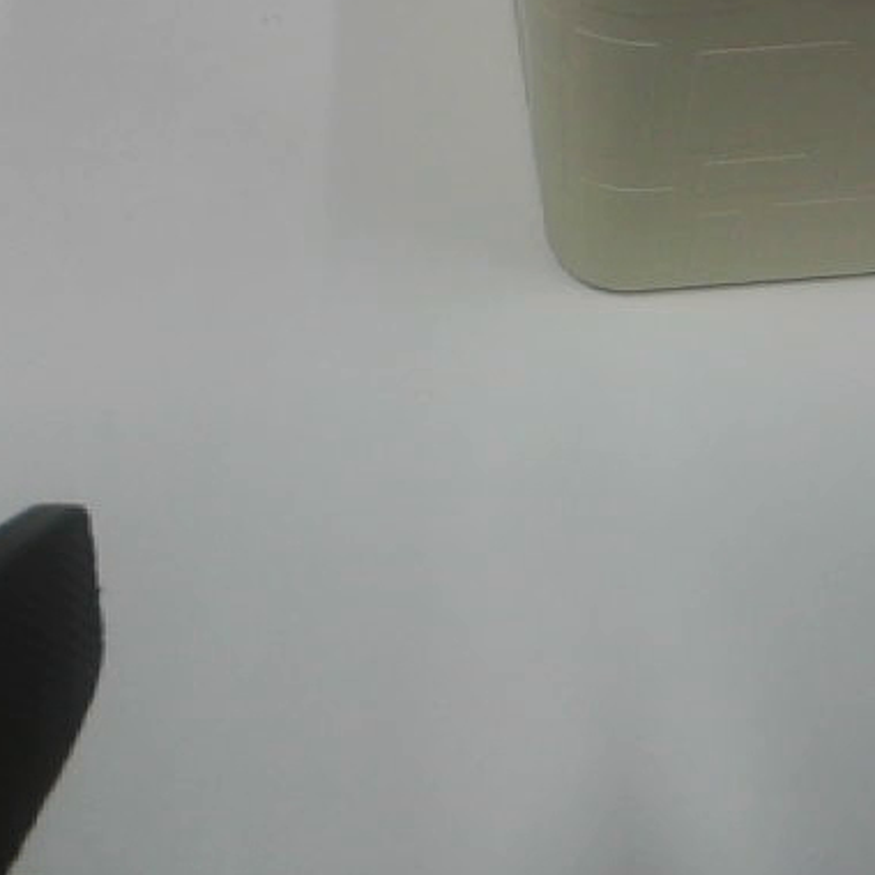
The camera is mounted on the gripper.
(1) how far ahead of the gripper tips is the beige bin at (850, 31) along its axis
Solution: About 24.7 centimeters.
(2) Left or right of the claw is the beige bin at (850, 31)?
Solution: The beige bin at (850, 31)? right.
(3) tell me up or down in the wrist image to point at the beige bin at (850, 31)
Solution: Go up.
